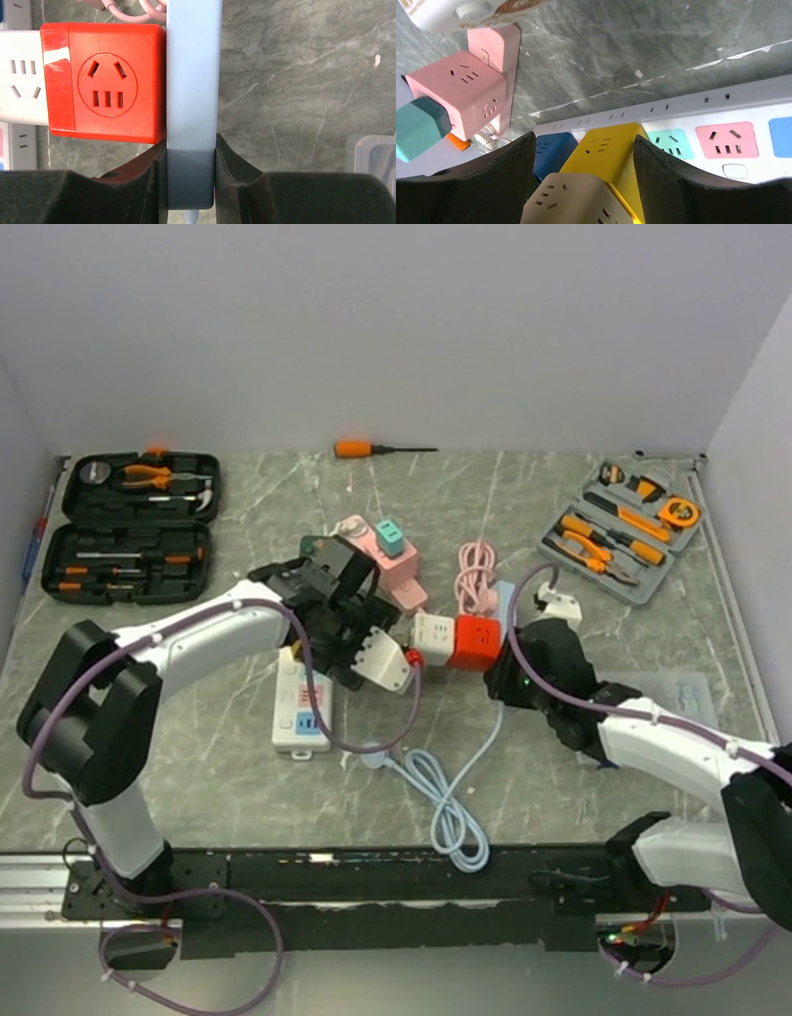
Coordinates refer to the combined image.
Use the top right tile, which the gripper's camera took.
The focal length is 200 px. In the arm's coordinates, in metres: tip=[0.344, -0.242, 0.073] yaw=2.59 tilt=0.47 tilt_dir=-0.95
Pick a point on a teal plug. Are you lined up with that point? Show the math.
Teal plug: pixel (419, 128)
Spot straight below the gripper: (617, 90)
Error right in the image ~ -0.130 m
Error up in the image ~ -0.007 m
Image right, in the arm's axes = (cos(yaw), sin(yaw)) = (cos(2.59), sin(2.59)) = (-0.852, 0.524)
Image up, in the arm's axes = (-sin(yaw), cos(yaw)) = (-0.524, -0.852)
Move = error right * image right + error up * image up = -0.130 * (-0.852, 0.524) + (-0.007) * (-0.524, -0.852) = (0.114, -0.062) m
New position = tip + move = (0.344, -0.242) + (0.114, -0.062) = (0.458, -0.304) m
Length of the move = sqrt(0.114**2 + (-0.062)**2) = 0.130 m
Lined up (within 0.02 m)? 0.130 >= 0.02, so no
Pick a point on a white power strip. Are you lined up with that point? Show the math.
White power strip: pixel (723, 123)
Spot straight below the gripper: (617, 90)
Error right in the image ~ 0.086 m
Error up in the image ~ 0.017 m, after correcting for the viewing angle (in raw pixels, the point is below the landing spot)
Image right, in the arm's axes = (cos(yaw), sin(yaw)) = (cos(2.59), sin(2.59)) = (-0.852, 0.524)
Image up, in the arm's axes = (-sin(yaw), cos(yaw)) = (-0.524, -0.852)
Move = error right * image right + error up * image up = 0.086 * (-0.852, 0.524) + 0.017 * (-0.524, -0.852) = (-0.082, 0.031) m
New position = tip + move = (0.344, -0.242) + (-0.082, 0.031) = (0.262, -0.211) m
Length of the move = sqrt((-0.082)**2 + 0.031**2) = 0.088 m
Lined up (within 0.02 m)? 0.088 >= 0.02, so no
